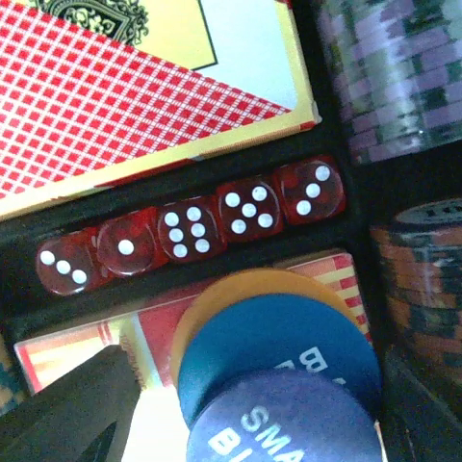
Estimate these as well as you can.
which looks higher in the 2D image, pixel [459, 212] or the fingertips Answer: Pixel [459, 212].
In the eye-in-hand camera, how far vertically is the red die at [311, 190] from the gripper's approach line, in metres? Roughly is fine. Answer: Up 0.04 m.
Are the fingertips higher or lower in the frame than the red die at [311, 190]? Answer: Lower.
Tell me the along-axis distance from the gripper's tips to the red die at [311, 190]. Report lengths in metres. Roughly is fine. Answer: 0.02 m.
